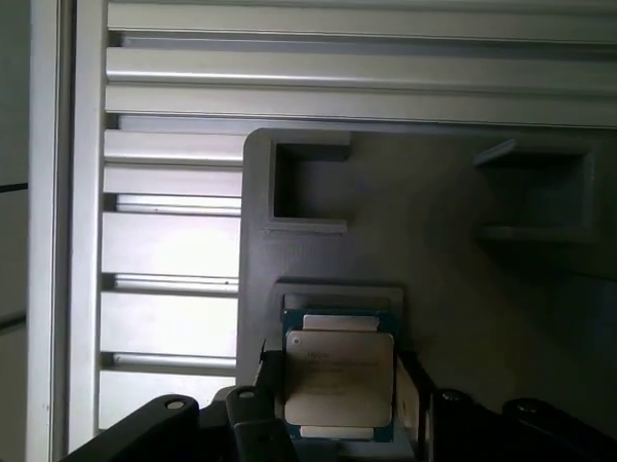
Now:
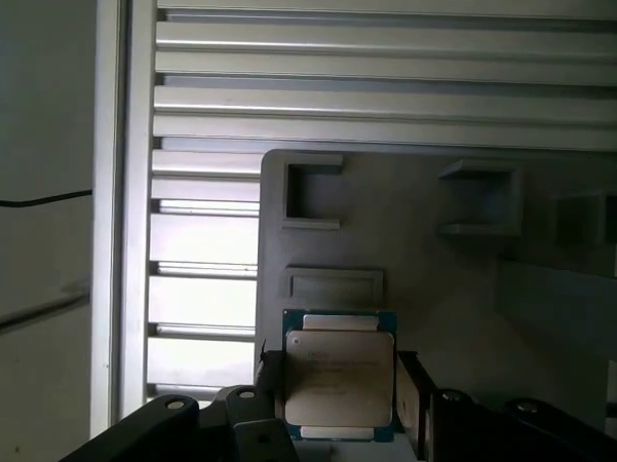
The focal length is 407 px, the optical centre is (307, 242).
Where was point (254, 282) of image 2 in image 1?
[234, 300]
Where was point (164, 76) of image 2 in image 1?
[120, 36]
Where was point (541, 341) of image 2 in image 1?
[606, 377]
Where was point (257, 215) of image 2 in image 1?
[239, 214]
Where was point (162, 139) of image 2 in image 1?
[119, 116]
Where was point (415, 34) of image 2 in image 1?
out of view
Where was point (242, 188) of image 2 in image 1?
[221, 179]
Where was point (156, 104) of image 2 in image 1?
[109, 71]
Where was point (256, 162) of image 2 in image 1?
[238, 146]
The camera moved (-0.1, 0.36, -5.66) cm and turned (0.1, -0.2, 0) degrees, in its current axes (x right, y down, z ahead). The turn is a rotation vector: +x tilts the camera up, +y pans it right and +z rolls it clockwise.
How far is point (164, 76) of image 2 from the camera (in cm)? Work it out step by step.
In image 1: (120, 36)
Lens distortion: small
Corrected for the turn = (120, 36) rotated by (-0.1, 0.2, 0) degrees = (122, 37)
Shift in x = 122 - 164 = -42 px
Pixels from centre = 122 - 307 = -185 px
Depth = (focal length * move right - pixels from centre * move ahead) / shift = (407 * (-0.1) - (-185) * (-5.66)) / (-42) = (-40.7 - 1047.1) / (-42) = -1087.8 / (-42) = 25.9 cm
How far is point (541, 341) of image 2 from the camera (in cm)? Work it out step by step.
In image 1: (606, 377)
Lens distortion: small
Corrected for the turn = (606, 377) rotated by (-0.1, 0.2, 0) degrees = (608, 378)
Shift in x = 608 - 541 = 67 px
Pixels from centre = 608 - 307 = 301 px
Depth = (focal length * move right - pixels from centre * move ahead) / shift = (407 * (-0.1) - 301 * (-5.66)) / 67 = (-40.7 - (-1703.66)) / 67 = 1662.96 / 67 = 24.8 cm
